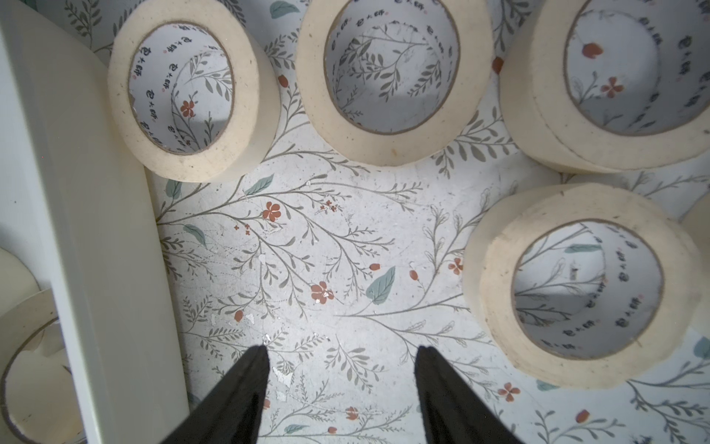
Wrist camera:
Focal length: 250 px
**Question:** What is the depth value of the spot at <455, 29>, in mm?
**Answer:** 144

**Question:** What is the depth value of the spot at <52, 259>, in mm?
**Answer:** 128

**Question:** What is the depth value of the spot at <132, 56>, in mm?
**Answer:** 173

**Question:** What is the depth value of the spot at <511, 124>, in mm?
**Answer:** 169

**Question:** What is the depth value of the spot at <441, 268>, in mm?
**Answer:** 195

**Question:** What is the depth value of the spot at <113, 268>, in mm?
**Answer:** 161

